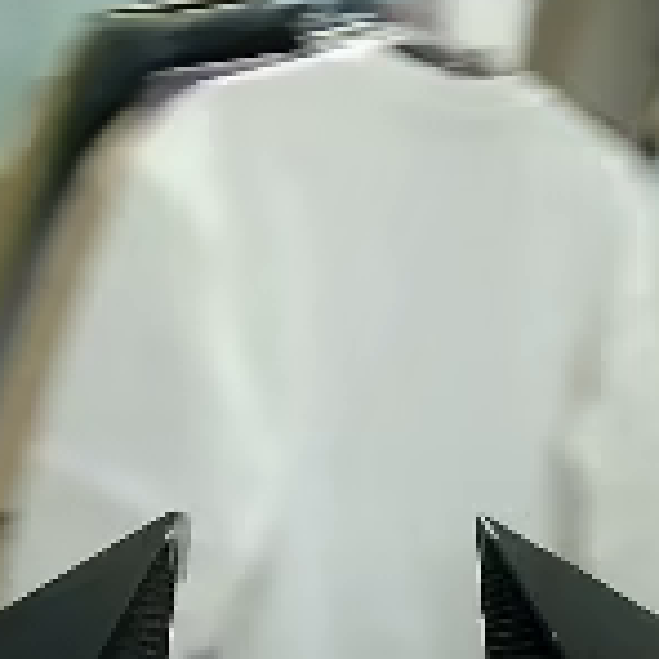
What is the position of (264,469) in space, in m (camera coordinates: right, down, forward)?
(-0.045, 0.097, 0.701)

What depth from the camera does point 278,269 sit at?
71.1 cm

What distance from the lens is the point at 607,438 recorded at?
845 mm

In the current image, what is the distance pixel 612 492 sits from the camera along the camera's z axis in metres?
0.853

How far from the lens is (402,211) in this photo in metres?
0.754

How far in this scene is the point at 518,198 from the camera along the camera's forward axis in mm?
784

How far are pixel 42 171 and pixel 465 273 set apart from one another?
1.054 feet

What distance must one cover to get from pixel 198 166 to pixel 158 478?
211 mm

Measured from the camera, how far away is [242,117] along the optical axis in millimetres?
708

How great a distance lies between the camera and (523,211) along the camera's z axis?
0.786 m

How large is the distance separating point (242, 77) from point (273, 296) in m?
0.149

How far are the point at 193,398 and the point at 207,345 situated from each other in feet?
0.121

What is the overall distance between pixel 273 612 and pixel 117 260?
0.272 metres

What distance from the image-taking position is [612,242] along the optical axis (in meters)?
0.807

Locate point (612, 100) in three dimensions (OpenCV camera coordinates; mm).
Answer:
(1185, -958, 4388)

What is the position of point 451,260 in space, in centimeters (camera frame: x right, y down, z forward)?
(9.2, -5.1, 77.3)

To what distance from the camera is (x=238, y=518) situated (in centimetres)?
69.0

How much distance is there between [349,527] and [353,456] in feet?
0.181
